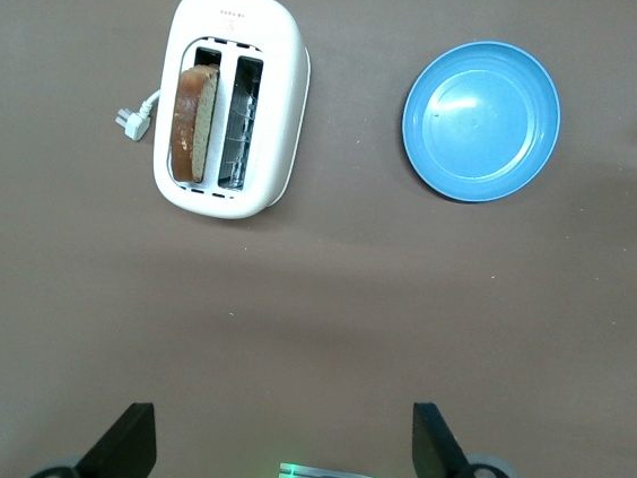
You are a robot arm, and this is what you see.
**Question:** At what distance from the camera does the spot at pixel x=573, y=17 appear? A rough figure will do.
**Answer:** Approx. 56 cm

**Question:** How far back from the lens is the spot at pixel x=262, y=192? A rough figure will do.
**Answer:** Approx. 45 cm

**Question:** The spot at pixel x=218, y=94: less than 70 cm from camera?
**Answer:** Yep

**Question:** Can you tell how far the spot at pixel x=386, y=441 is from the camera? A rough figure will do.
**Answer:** Approx. 67 cm

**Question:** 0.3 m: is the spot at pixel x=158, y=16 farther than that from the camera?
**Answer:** Yep

